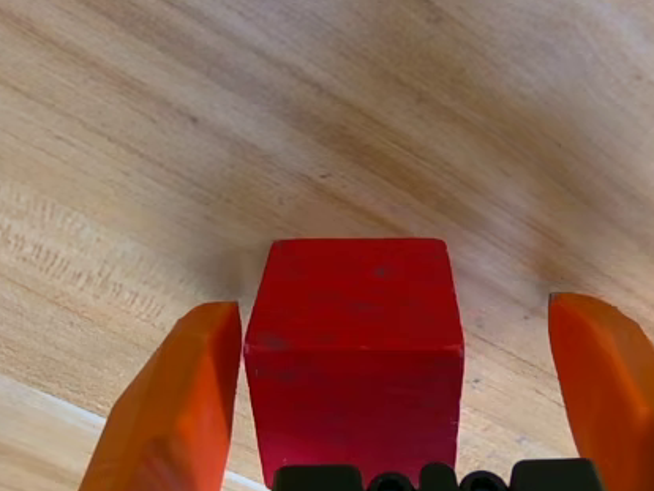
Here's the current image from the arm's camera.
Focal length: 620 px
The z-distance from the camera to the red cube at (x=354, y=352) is 107 millimetres.
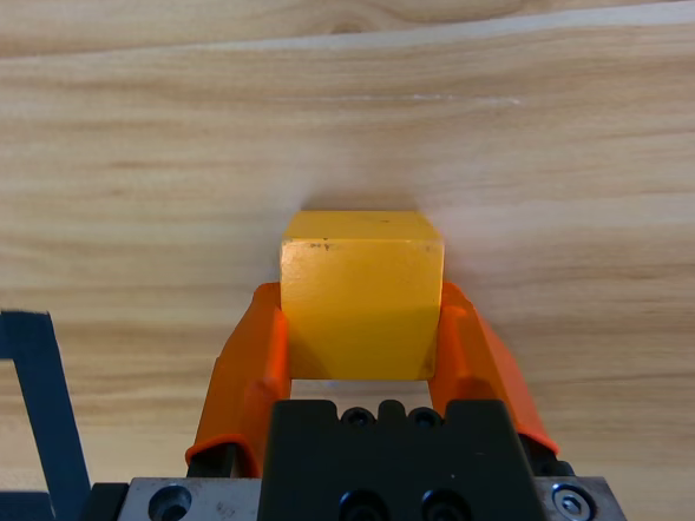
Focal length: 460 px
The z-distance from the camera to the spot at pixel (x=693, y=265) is 151 millimetres.
